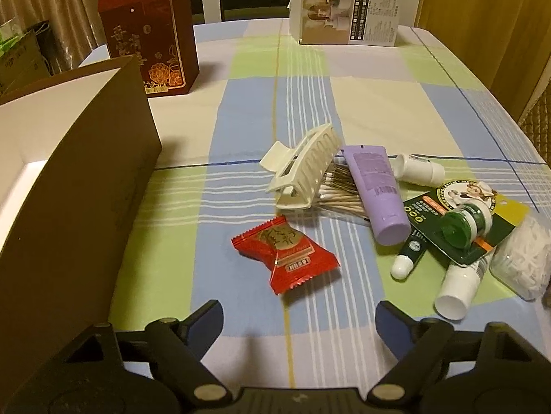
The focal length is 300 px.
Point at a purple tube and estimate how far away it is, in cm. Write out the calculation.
Pixel: (378, 193)
Endpoints: (361, 199), (397, 185)
Size in pixels = √((397 − 361)² + (199 − 185)²) = 39 px
True size ≈ 3.2 cm
Depth = focal length × true size ÷ size in pixels = 300 × 3.2 ÷ 39 = 24.6 cm
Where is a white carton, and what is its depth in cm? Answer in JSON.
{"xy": [343, 10], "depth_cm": 41.5}
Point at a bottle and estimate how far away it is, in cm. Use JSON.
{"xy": [457, 220], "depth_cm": 21.2}
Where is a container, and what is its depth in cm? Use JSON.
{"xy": [82, 215], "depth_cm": 17.0}
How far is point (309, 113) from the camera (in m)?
0.35
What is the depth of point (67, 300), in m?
0.15
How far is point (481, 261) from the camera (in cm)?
21.4
